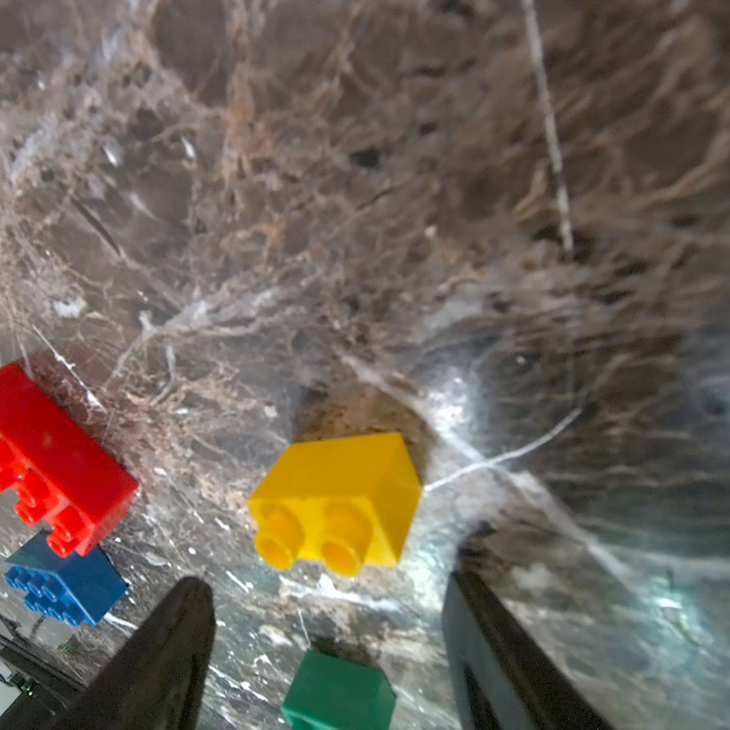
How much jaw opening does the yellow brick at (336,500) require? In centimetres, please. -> Looks like 3.7 centimetres.
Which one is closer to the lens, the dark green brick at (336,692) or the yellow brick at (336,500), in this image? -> That would be the yellow brick.
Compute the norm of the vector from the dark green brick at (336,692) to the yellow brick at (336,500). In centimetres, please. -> Somewhere around 9.3 centimetres.
